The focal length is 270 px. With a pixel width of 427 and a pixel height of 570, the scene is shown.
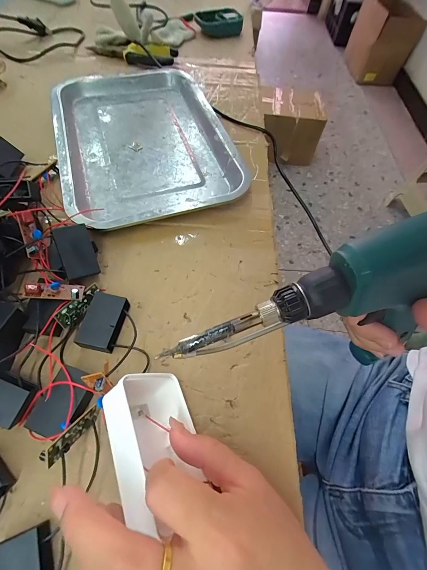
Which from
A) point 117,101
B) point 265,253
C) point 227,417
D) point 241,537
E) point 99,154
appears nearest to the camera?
point 241,537

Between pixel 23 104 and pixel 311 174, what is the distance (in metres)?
1.528

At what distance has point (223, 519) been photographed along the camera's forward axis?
123mm

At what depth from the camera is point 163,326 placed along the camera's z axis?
0.249 meters

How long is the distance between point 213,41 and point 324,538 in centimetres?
82.3

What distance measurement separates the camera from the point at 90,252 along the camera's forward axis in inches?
10.07

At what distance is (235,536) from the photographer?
4.74 inches

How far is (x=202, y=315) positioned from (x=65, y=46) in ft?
1.912

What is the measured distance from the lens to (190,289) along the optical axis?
0.880 ft

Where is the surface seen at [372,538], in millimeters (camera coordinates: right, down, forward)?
(166, 265, 285)

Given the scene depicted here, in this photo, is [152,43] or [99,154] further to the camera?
[152,43]

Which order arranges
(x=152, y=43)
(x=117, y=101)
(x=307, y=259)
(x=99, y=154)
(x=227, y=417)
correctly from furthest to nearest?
(x=307, y=259), (x=152, y=43), (x=117, y=101), (x=99, y=154), (x=227, y=417)

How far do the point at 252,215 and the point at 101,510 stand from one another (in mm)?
286

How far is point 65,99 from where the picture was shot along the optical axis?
39.3cm

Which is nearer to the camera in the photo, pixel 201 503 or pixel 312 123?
pixel 201 503

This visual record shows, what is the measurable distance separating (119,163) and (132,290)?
0.186 metres

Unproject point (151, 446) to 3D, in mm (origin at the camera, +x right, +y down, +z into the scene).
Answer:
(-42, 109, 185)

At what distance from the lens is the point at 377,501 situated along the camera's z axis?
0.266 metres

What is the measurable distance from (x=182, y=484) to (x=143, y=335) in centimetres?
13.5

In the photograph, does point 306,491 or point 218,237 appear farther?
point 306,491

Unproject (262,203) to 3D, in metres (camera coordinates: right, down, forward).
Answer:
(0.059, -0.098, 0.328)

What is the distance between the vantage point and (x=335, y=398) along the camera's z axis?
1.202ft

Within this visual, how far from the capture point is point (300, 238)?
134.6 centimetres
